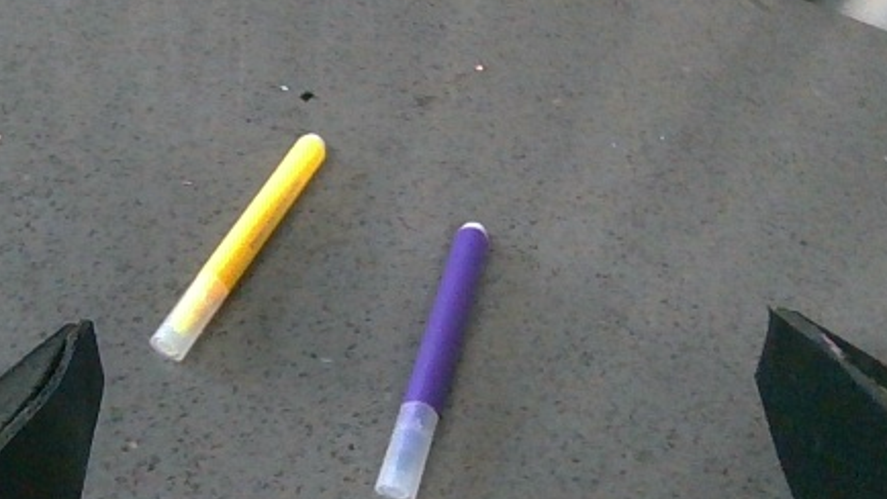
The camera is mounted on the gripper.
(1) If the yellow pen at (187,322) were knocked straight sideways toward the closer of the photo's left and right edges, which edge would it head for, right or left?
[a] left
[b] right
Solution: a
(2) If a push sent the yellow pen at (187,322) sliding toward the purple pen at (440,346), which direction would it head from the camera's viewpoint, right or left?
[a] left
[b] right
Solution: b
